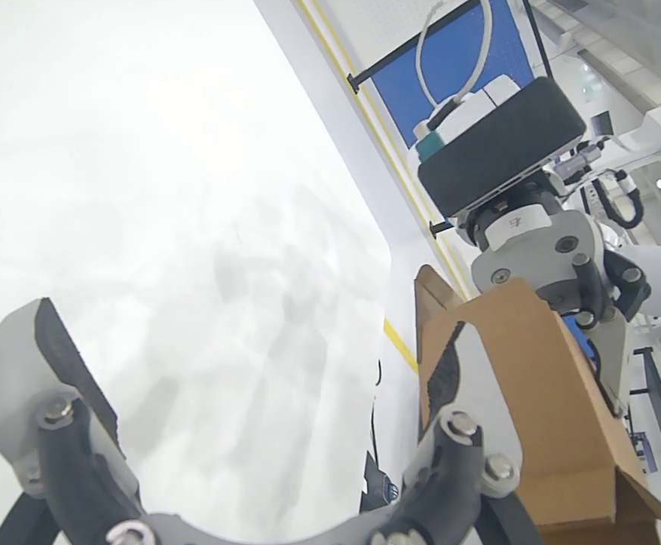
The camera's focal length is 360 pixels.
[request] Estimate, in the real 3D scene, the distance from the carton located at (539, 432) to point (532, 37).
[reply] around 3.10 metres
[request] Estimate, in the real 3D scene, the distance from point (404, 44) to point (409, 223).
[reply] around 1.33 metres
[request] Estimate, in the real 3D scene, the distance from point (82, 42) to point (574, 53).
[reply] around 7.55 metres
